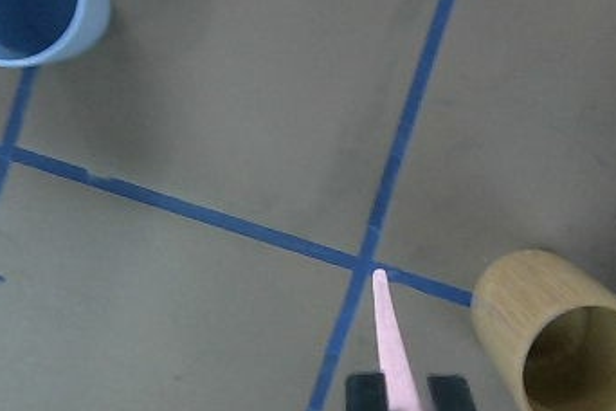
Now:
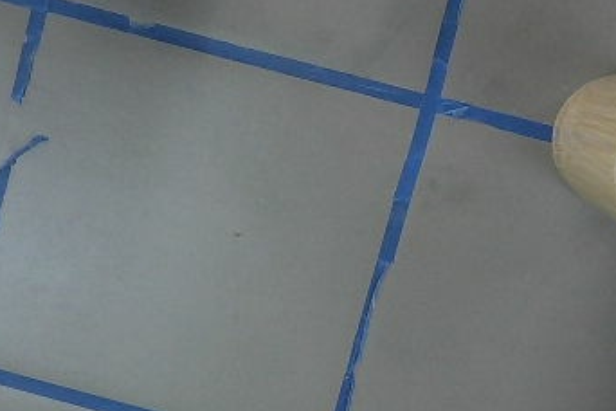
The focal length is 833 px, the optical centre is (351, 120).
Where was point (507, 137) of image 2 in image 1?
[430, 300]
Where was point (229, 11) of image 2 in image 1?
[182, 171]
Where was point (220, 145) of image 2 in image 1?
[166, 293]
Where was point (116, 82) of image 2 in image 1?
[72, 230]
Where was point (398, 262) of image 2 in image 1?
[325, 409]
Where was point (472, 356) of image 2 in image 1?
out of view
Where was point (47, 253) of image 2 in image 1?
out of view
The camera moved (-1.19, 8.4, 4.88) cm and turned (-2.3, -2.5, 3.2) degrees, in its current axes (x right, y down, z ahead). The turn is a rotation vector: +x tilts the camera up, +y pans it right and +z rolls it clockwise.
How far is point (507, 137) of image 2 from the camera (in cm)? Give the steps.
Same point in image 1: (430, 300)
Lens distortion: small
Corrected for the turn = (430, 300) rotated by (2.3, 2.5, -3.2) degrees = (475, 260)
Parallax in y = 260 − 137 = 123 px
Pixels from centre = 260 − 120 = 140 px
Depth = (focal length × move down − pixels from centre × move ahead) ÷ parallax = (833 × 8.4 − 140 × 4.88) ÷ 123 = (6997.2 − 683.2) ÷ 123 = 6314 ÷ 123 = 51.3 cm
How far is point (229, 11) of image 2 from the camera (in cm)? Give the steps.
Same point in image 1: (182, 171)
Lens distortion: small
Corrected for the turn = (182, 171) rotated by (2.3, 2.5, -3.2) degrees = (222, 145)
Parallax in y = 145 − 11 = 134 px
Pixels from centre = 145 − 120 = 25 px
Depth = (focal length × move down − pixels from centre × move ahead) ÷ parallax = (833 × 8.4 − 25 × 4.88) ÷ 134 = (6997.2 − 122) ÷ 134 = 6875.2 ÷ 134 = 51.3 cm
